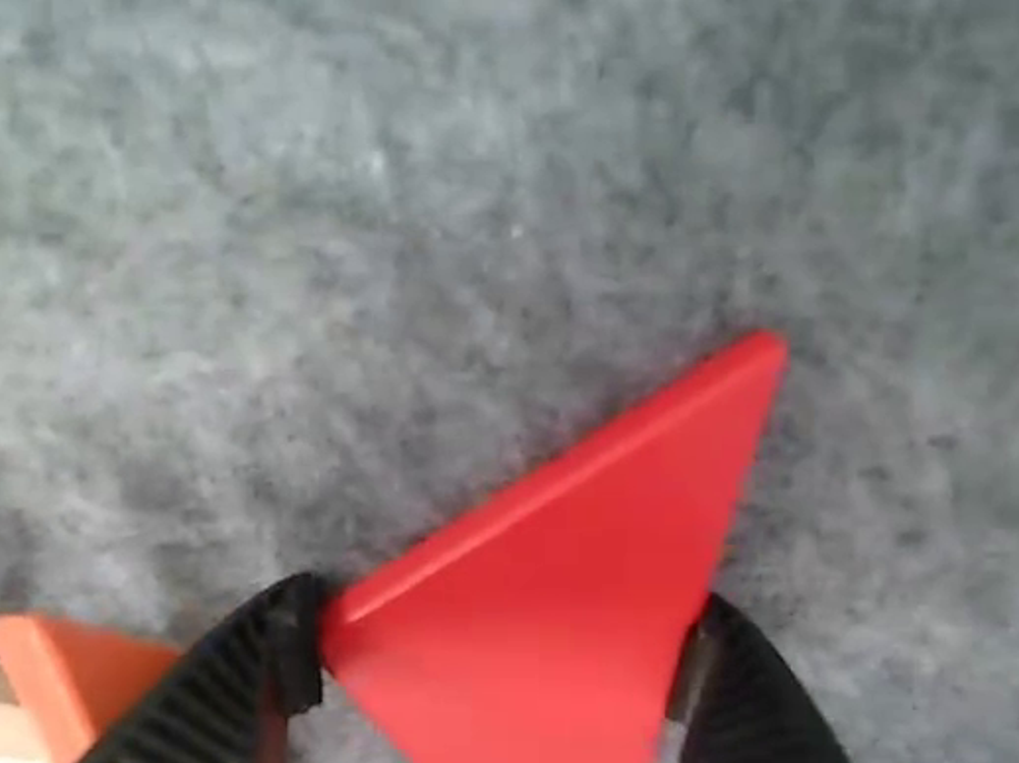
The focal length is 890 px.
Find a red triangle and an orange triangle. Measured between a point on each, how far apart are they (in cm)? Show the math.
Red triangle: at (512, 651), depth ~ 11.7 cm
Orange triangle: at (75, 673), depth ~ 10.6 cm
Gap in the image plane ~ 5.3 cm
Depth gap = 11.7 - 10.6 = 1.1 cm
Distance = sqrt(gap in the image plane**2 + depth gap**2) = sqrt(5.3**2 + 1.1**2) = 5.4 cm
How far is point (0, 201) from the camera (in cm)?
10.3
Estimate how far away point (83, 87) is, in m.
0.098
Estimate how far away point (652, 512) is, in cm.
10.7
